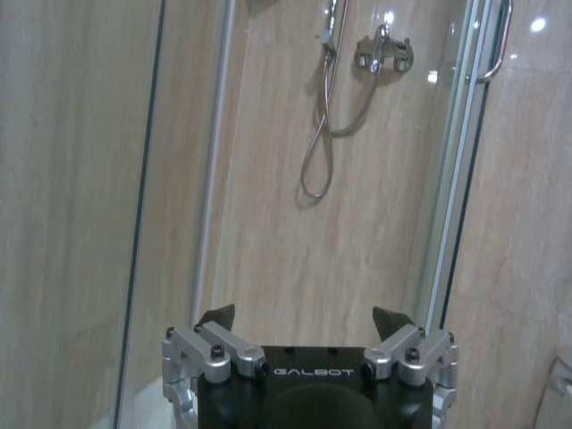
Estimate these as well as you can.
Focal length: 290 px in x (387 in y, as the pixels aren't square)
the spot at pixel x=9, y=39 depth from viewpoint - 53 cm
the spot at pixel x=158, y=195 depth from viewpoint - 93 cm
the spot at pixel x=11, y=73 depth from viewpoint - 54 cm
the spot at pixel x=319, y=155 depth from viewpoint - 116 cm
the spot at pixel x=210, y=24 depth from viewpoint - 103 cm
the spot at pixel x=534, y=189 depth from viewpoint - 96 cm
